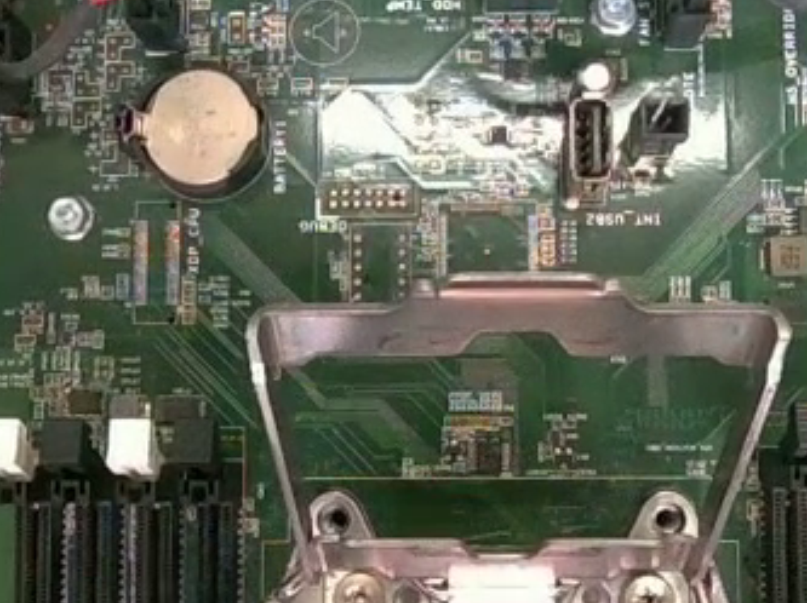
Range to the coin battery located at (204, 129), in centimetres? Looks like 16.1 centimetres.
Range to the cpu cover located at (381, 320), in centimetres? Looks like 10.8 centimetres.
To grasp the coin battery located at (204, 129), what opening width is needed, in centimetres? 2.2 centimetres
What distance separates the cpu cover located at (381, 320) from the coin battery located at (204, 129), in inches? Roughly 2.8 inches in a straight line.
